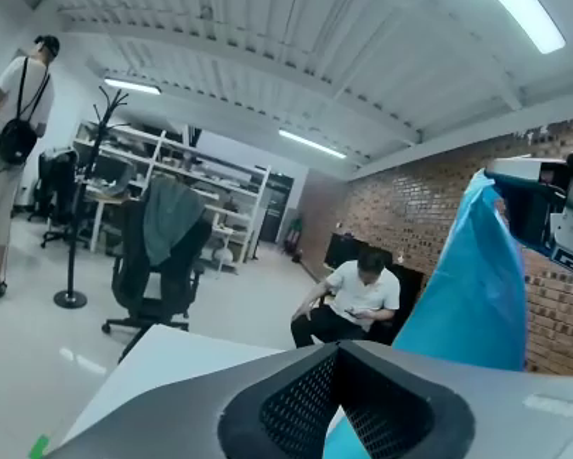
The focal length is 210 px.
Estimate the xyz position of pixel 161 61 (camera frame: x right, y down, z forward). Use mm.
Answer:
(-2050, -2550, 2667)

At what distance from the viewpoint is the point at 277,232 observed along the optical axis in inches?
224.18

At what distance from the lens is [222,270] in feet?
11.744

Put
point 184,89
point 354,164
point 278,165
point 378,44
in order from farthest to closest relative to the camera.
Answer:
point 278,165
point 354,164
point 184,89
point 378,44

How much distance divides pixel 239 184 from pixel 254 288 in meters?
1.812

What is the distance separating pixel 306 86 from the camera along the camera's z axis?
2.231m

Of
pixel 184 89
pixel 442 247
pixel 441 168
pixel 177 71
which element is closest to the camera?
pixel 442 247

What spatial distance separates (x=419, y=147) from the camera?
92.35 inches

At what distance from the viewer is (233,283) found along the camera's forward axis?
3.147m

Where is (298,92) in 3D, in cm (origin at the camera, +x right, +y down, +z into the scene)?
(10.8, -191.5, 268.6)

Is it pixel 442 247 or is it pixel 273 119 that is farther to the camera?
pixel 273 119

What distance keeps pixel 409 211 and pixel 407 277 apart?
0.930 m

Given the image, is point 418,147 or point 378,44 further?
point 418,147

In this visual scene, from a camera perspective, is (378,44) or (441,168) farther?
(441,168)

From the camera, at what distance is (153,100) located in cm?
370.0

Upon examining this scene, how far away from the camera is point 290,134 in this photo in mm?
3216

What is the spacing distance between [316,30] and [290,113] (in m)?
1.864

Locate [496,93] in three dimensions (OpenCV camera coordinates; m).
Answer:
(1.904, -1.320, 1.194)

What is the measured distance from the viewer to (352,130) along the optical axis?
3.202 m

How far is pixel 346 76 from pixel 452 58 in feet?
3.600

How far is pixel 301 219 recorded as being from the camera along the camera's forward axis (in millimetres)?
5586

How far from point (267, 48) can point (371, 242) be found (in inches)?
112.60

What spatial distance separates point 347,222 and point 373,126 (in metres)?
1.848
